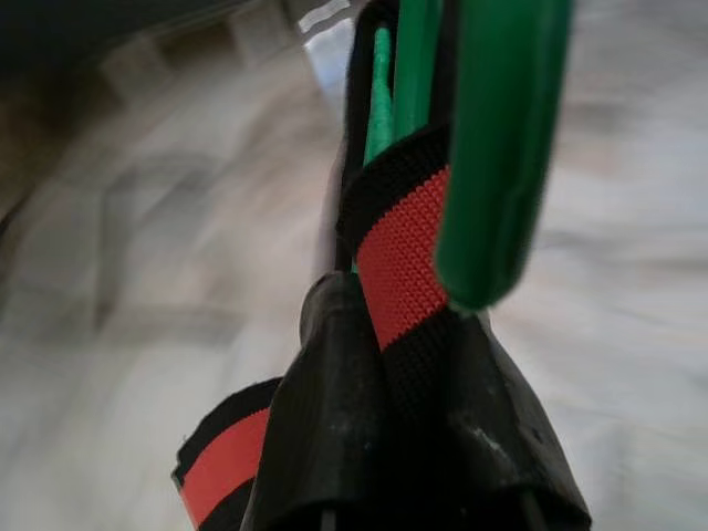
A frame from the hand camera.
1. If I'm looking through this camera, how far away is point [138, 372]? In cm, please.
85.3 cm
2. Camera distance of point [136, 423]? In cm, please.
80.8 cm
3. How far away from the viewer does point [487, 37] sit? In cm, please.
5.9 cm
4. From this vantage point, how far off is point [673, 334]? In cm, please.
76.8 cm
